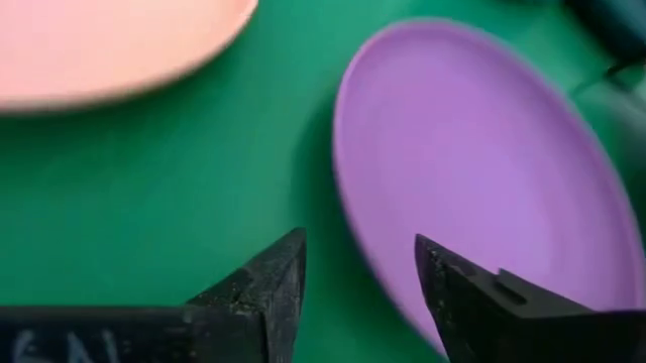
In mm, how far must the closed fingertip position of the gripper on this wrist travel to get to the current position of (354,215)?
26

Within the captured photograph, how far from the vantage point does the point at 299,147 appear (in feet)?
0.500

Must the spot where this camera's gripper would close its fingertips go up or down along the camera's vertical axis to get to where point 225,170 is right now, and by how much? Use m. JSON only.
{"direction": "up", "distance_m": 0.023}

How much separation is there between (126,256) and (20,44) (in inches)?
3.39

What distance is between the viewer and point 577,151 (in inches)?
8.47

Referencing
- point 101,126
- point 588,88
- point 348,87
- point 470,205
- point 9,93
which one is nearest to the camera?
point 9,93

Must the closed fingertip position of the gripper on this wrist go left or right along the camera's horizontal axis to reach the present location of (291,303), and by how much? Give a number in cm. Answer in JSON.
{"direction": "left", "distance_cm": 1.9}

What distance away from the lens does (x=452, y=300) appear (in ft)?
0.261

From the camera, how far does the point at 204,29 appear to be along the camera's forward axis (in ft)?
0.477

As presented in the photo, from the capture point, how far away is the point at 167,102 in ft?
0.443

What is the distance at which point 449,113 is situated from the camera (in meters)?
0.197

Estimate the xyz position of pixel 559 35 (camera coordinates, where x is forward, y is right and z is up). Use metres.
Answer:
(0.314, 0.228, 0.143)

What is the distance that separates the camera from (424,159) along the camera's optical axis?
0.175 metres

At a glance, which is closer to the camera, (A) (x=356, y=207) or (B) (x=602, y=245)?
(A) (x=356, y=207)

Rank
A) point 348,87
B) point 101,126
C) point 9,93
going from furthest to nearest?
point 348,87 > point 101,126 > point 9,93

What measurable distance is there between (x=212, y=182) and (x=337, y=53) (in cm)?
10.6

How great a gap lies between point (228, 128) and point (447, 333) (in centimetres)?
11.2

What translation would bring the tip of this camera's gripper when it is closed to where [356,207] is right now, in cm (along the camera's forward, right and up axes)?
(3.2, 0.3, 0.8)

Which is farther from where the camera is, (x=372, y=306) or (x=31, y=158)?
(x=372, y=306)

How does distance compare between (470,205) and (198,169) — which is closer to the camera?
(198,169)

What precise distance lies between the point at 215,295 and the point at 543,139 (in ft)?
0.770

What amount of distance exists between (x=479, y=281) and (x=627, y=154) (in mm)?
307

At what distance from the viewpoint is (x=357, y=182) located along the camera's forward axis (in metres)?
0.148

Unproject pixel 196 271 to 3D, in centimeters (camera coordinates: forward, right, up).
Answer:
(11.6, -4.5, -3.2)

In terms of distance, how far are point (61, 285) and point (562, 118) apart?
28.0cm

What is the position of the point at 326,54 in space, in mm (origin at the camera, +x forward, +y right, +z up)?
(181, 1, 71)

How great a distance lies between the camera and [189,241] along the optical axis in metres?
0.119
